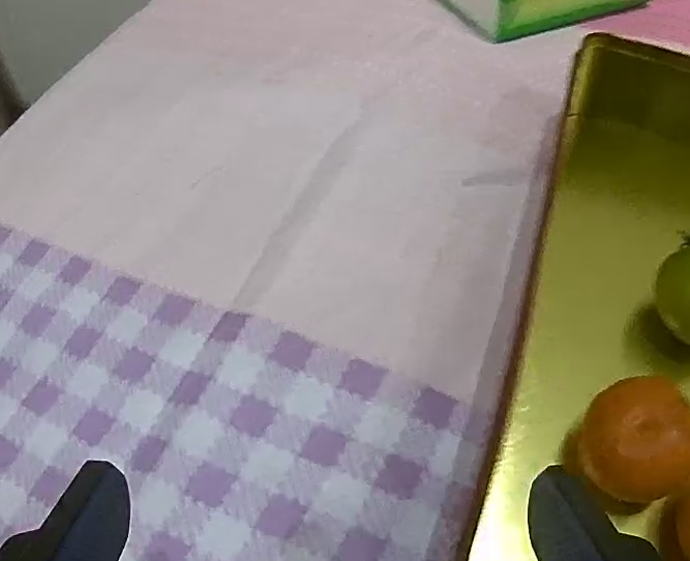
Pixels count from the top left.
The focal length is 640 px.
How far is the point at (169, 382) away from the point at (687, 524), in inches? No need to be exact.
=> Looks like 7 in.
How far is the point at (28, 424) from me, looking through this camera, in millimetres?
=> Looks like 204 mm.
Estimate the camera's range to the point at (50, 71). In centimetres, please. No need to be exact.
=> It's 90 cm away.
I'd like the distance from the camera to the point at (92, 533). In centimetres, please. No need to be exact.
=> 9 cm or so.
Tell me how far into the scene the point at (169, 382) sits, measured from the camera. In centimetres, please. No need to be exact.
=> 21 cm, roughly.
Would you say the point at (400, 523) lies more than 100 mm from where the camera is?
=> Yes
